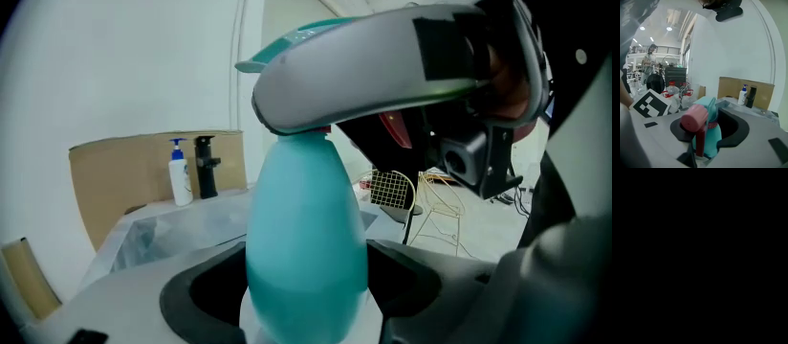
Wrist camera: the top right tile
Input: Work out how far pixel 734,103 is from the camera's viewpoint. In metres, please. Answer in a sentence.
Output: Pixel 734,103 appears at a camera distance of 0.410 metres.
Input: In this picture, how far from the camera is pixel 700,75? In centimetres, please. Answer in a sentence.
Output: The z-distance from the camera to pixel 700,75 is 133.9 centimetres.
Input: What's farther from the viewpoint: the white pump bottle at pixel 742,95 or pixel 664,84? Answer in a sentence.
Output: Measured from the camera, the farther of the white pump bottle at pixel 742,95 and pixel 664,84 is pixel 664,84.
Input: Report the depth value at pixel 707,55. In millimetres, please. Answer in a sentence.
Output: The depth of pixel 707,55 is 1036 millimetres.
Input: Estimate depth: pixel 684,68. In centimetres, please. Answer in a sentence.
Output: The camera sees pixel 684,68 at a depth of 131.8 centimetres.
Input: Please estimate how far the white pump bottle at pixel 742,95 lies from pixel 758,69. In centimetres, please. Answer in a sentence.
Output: The vector from the white pump bottle at pixel 742,95 to pixel 758,69 has a length of 29.8 centimetres.
